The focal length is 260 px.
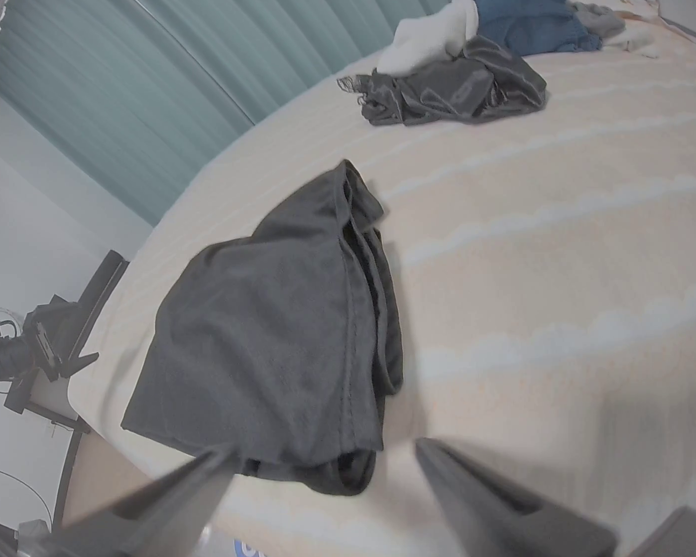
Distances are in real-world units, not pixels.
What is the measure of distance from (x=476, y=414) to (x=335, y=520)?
8.0 centimetres

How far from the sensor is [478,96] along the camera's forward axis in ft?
0.689

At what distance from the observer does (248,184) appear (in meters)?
0.478

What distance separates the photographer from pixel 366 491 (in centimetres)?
9.1

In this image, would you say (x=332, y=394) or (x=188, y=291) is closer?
(x=332, y=394)

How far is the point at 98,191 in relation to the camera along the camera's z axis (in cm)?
173.8

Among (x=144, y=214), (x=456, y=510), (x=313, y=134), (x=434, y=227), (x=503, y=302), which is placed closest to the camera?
(x=456, y=510)

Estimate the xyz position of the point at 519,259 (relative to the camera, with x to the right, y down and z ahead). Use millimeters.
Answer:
(91, -12, 126)

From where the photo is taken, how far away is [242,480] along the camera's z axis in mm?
118

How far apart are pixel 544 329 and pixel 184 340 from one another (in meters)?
0.285

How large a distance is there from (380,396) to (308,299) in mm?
85

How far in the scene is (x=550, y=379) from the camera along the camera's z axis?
0.283ft

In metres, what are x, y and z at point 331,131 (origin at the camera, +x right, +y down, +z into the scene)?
(-0.024, -0.251, 0.415)

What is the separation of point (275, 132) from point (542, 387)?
32.92 inches

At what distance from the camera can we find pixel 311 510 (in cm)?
9.3

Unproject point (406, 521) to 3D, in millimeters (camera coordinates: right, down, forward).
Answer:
(27, 96, 76)

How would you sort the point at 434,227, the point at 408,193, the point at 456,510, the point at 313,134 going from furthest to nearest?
the point at 313,134
the point at 408,193
the point at 434,227
the point at 456,510

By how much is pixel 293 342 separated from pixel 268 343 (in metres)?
0.022

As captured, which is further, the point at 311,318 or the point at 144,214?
the point at 144,214

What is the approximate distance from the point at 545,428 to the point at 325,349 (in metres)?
0.115

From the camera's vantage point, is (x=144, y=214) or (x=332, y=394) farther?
(x=144, y=214)

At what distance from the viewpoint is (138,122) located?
1.412 meters

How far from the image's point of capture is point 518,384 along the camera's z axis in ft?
0.301
